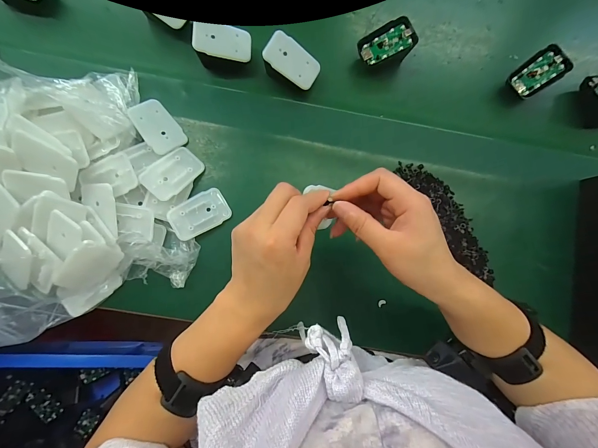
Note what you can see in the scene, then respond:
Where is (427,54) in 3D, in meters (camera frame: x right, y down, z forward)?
(0.179, -0.236, 0.387)

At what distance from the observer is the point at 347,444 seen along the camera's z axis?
16.9 cm

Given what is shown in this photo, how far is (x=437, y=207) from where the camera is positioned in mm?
358

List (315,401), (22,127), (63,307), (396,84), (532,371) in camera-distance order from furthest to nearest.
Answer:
1. (396,84)
2. (63,307)
3. (22,127)
4. (532,371)
5. (315,401)

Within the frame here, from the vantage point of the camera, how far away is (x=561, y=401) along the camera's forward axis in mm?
239

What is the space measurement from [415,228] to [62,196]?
1.162 feet

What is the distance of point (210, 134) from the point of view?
13.91 inches

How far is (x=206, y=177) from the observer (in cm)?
34.9

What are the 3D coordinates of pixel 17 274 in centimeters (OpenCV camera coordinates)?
(-31.4, 5.6, 31.0)

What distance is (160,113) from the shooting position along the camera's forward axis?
342 mm

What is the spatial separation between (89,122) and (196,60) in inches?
5.92

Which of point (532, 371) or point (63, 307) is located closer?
point (532, 371)

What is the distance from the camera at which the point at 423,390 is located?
19.9 centimetres

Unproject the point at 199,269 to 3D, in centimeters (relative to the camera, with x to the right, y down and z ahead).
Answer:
(-12.2, 5.6, 34.1)

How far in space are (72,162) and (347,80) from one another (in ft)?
1.118

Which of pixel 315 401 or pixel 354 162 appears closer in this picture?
pixel 315 401

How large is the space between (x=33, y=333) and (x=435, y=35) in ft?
1.972

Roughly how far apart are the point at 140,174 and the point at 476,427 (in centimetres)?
37.7

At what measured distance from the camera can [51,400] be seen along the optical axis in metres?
0.488

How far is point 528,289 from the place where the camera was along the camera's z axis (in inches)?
14.20

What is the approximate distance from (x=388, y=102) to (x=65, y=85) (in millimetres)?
382

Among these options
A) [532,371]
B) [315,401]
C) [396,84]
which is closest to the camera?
[315,401]

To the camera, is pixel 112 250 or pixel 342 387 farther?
pixel 112 250
